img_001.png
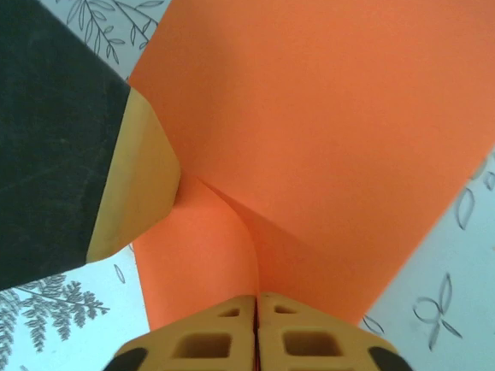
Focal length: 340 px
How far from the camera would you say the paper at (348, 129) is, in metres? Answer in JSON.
{"answer_m": 0.091}
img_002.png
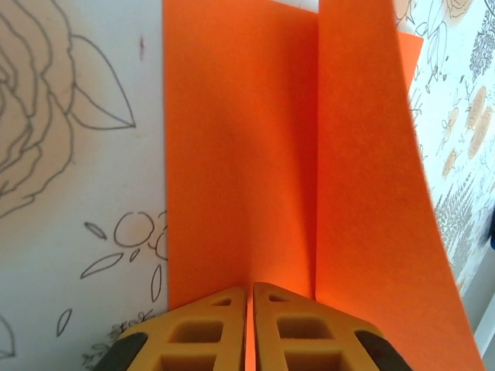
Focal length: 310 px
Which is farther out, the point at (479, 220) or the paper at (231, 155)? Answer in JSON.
{"answer": "point at (479, 220)"}
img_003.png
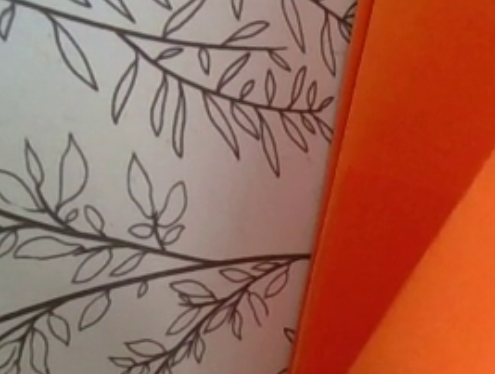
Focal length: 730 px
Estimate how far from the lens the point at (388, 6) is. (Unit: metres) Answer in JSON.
{"answer_m": 0.090}
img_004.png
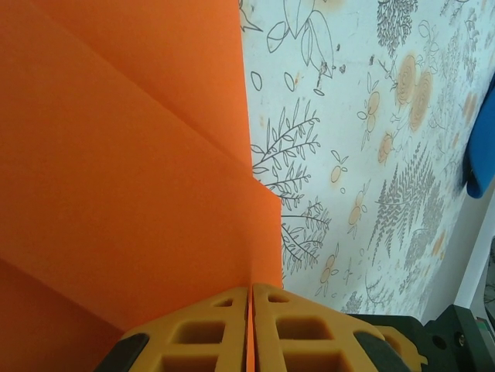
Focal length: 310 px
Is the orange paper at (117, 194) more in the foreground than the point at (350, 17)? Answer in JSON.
{"answer": true}
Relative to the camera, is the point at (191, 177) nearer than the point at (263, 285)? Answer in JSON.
{"answer": true}
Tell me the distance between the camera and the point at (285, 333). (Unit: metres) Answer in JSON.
{"answer_m": 0.072}
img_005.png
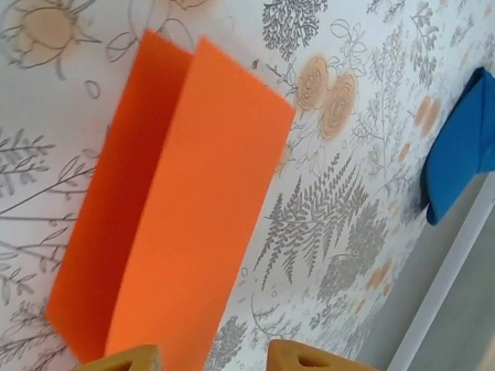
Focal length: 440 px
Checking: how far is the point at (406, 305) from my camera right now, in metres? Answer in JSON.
{"answer_m": 0.737}
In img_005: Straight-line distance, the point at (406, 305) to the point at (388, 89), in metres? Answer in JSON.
{"answer_m": 0.529}
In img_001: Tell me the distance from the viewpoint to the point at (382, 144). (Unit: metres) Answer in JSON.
{"answer_m": 0.089}
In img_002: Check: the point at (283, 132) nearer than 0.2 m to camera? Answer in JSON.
{"answer": true}
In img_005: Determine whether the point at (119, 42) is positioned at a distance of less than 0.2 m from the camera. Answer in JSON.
{"answer": true}
